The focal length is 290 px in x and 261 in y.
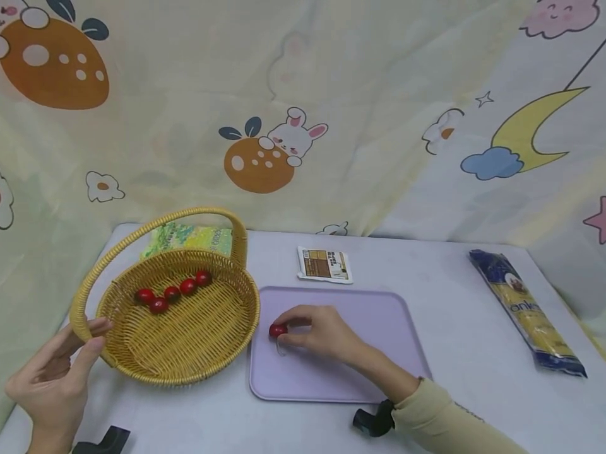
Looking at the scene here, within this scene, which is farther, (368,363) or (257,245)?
(257,245)

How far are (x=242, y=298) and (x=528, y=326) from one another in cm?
54.3

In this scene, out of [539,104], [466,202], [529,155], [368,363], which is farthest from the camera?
[466,202]

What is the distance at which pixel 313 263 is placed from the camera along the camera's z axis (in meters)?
0.649

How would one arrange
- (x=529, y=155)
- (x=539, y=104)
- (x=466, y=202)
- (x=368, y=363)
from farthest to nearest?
(x=466, y=202) > (x=529, y=155) > (x=539, y=104) > (x=368, y=363)

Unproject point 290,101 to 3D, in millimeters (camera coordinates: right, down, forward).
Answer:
(-20, -211, 445)

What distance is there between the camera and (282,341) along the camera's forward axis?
484 millimetres

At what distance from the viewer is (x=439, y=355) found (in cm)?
54.8

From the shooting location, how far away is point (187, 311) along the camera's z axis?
521 mm

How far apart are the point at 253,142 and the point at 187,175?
157 millimetres

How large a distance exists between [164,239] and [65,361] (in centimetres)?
31.7

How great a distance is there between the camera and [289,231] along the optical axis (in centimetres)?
71.5

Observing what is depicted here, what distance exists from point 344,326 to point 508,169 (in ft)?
1.514

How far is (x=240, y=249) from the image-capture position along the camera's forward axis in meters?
0.494

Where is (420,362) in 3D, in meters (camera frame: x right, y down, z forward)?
(0.198, 0.256, 0.531)

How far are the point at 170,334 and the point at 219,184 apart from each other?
32.3cm

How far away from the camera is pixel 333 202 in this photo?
653 millimetres

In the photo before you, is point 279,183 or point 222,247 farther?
point 222,247

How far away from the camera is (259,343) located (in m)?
0.512

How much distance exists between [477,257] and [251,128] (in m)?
0.589

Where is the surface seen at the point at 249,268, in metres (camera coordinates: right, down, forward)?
(-0.114, 0.096, 0.615)

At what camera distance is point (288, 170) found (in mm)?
540
